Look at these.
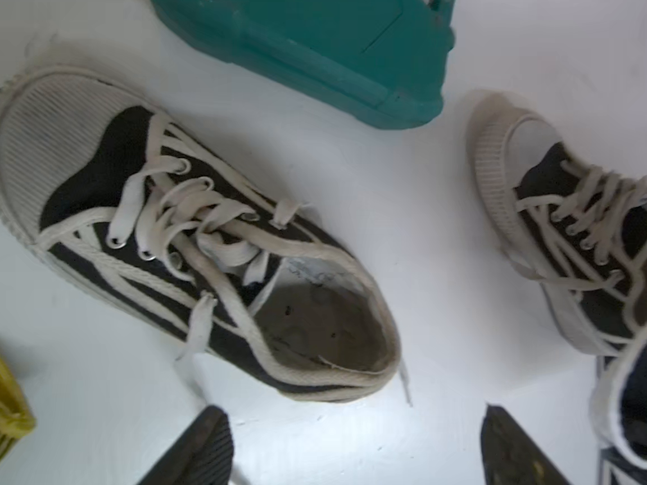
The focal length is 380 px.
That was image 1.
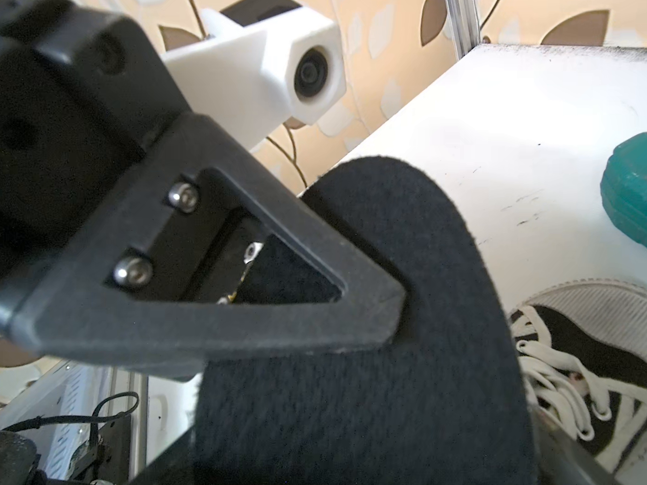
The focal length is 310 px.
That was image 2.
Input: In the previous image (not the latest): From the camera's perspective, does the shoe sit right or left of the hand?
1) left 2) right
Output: 1
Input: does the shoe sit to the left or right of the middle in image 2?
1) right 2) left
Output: 1
